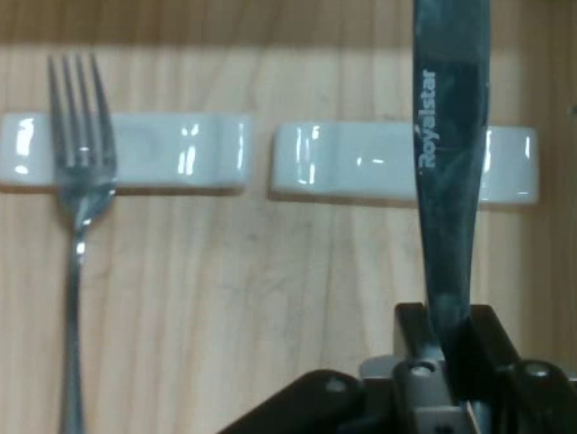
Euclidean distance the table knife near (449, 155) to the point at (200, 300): 184 millimeters
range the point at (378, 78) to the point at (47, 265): 163 millimeters
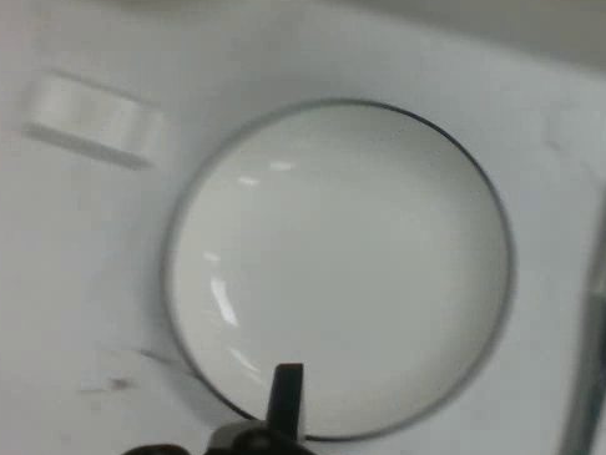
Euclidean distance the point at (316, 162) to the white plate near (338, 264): 61 millimeters
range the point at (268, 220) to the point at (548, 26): 198 millimeters
